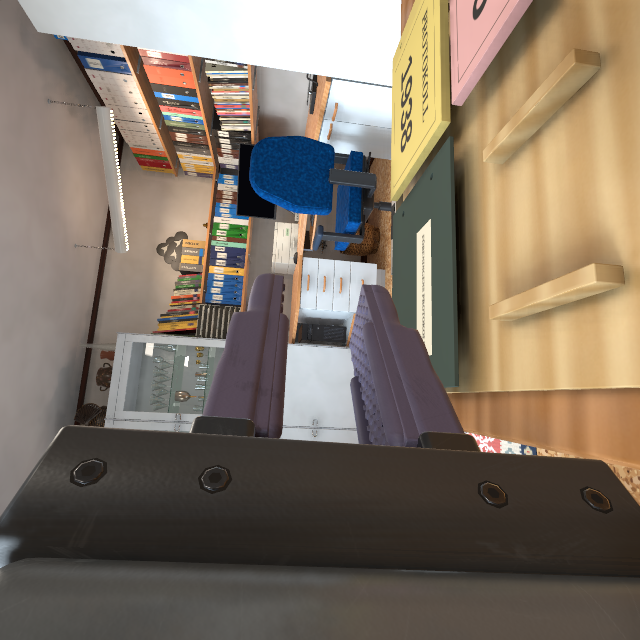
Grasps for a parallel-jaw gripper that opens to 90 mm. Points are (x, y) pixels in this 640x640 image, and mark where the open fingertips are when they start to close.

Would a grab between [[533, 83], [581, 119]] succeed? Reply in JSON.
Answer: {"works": true}

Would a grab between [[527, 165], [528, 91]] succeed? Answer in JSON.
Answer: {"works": true}

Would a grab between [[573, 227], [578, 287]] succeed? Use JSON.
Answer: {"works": false, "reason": "finger_hits_object"}

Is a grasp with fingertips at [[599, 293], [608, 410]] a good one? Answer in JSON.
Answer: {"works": false, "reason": "finger_hits_object"}

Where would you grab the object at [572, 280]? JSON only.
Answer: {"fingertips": [[550, 270], [553, 326]]}

